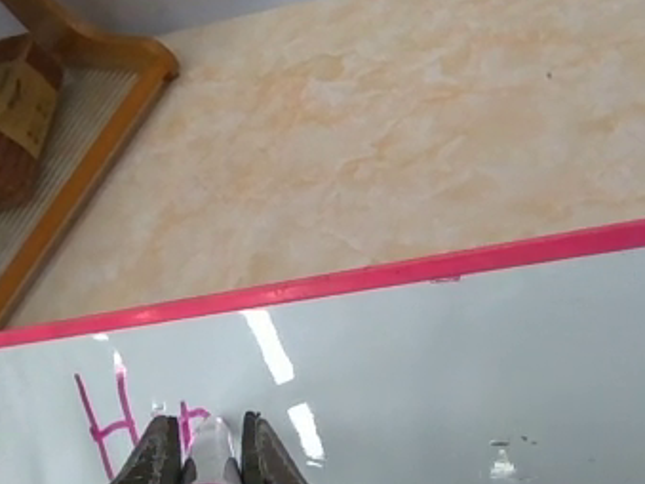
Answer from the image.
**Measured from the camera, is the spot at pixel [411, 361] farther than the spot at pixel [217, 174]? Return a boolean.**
False

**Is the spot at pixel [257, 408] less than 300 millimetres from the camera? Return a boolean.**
True

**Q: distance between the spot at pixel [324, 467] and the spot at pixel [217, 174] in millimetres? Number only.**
390

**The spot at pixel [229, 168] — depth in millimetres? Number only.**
555

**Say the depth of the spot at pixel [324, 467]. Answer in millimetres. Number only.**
192

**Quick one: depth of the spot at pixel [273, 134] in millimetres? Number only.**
553

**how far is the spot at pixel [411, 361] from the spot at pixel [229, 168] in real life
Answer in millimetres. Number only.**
394

